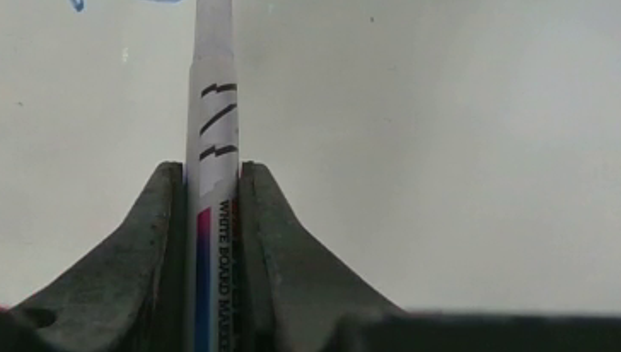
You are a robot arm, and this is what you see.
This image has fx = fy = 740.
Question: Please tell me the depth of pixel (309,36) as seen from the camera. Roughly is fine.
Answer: 10 in

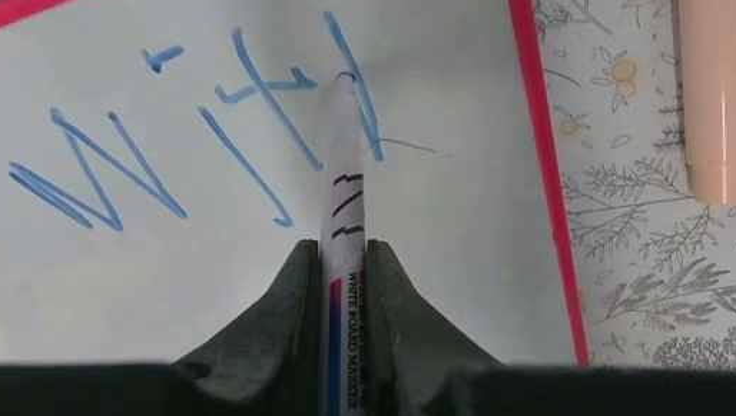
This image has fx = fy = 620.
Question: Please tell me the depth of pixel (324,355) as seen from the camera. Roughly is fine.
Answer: 4 in

